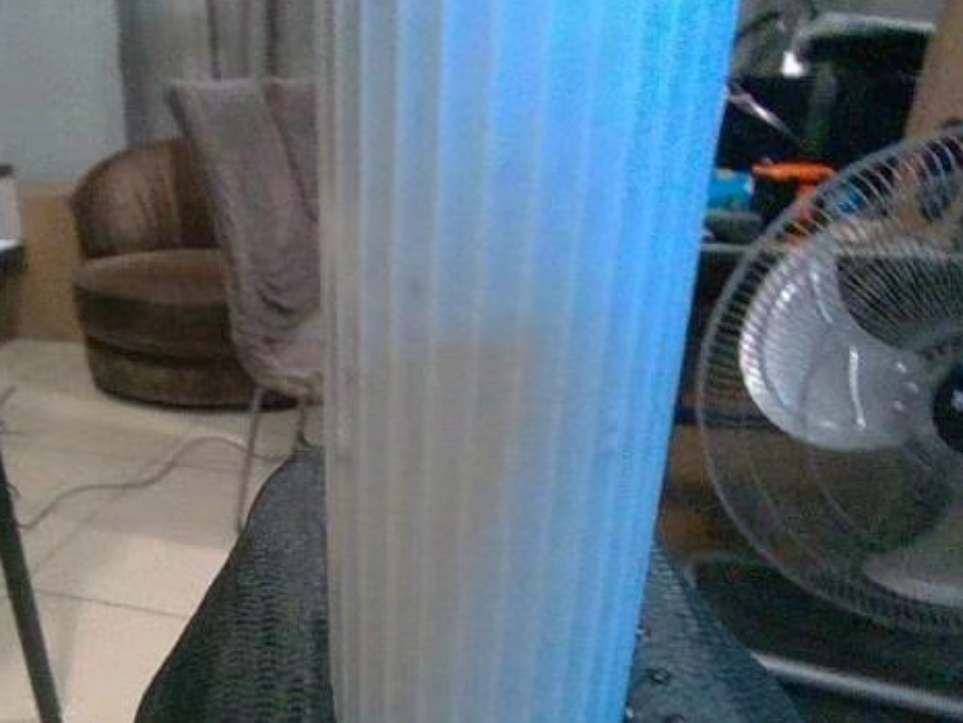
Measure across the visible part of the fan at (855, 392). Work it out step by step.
Real size ≈ 42.5 cm
Edges: (855, 166), (855, 610)
Size in pixels = 610 − 166 = 444 px
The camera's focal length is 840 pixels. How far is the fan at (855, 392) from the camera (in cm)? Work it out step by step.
Depth = focal length × real size ÷ size in pixels = 840 × 42.5 ÷ 444 = 80.4 cm
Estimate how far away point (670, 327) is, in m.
0.063
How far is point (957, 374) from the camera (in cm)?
73.0
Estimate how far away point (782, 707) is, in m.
0.069
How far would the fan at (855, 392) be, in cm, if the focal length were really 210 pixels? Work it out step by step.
Depth = focal length × real size ÷ size in pixels = 210 × 42.5 ÷ 444 = 20.1 cm
